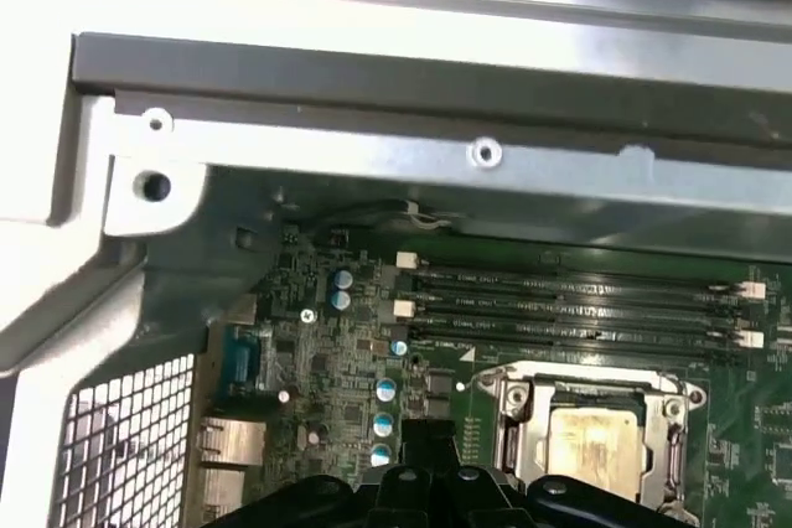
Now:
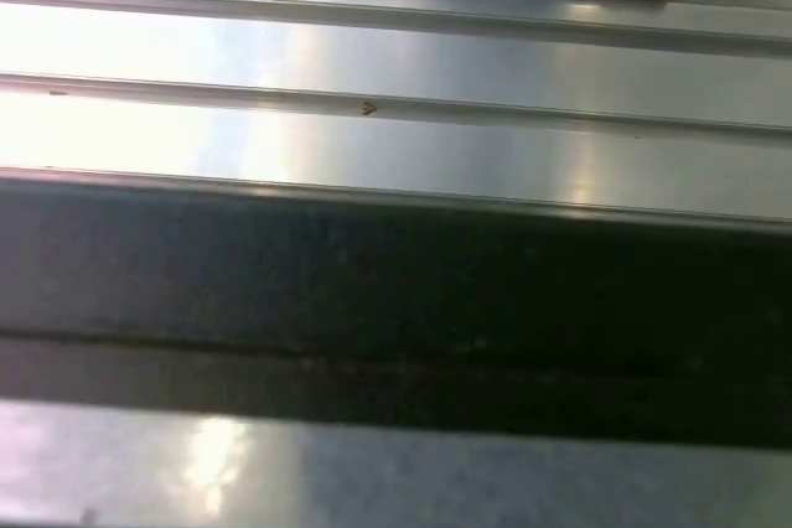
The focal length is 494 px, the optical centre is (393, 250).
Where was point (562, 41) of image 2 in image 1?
[715, 36]
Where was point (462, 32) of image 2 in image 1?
[633, 27]
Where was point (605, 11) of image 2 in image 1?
[752, 11]
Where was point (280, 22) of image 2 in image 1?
[486, 15]
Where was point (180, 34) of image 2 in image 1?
[405, 22]
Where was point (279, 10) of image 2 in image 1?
[484, 4]
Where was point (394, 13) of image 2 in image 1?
[579, 9]
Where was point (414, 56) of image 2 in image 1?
[595, 46]
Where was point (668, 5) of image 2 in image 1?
out of view
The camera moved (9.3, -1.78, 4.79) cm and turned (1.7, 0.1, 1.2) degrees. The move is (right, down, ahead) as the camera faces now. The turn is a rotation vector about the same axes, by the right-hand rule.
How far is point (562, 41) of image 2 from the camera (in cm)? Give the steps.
Match in image 1: (715, 36)
Lens distortion: small
With the camera's turn undone = (715, 36) rotated by (-1.7, -0.1, -1.2) degrees = (705, 47)
Shift in x = 705 - 562 = 143 px
Pixels from centre = 705 - 393 = 312 px
Depth = (focal length * move right - pixels from centre * move ahead) / shift = (494 * 9.3 - 312 * 4.79) / 143 = (4594.2 - 1494.48) / 143 = 3099.72 / 143 = 21.7 cm
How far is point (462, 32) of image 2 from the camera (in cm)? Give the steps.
Match in image 1: (633, 27)
Lens distortion: small
With the camera's turn undone = (633, 27) rotated by (-1.7, -0.1, -1.2) degrees = (624, 40)
Shift in x = 624 - 462 = 162 px
Pixels from centre = 624 - 393 = 231 px
Depth = (focal length * move right - pixels from centre * move ahead) / shift = (494 * 9.3 - 231 * 4.79) / 162 = (4594.2 - 1106.49) / 162 = 3487.71 / 162 = 21.5 cm
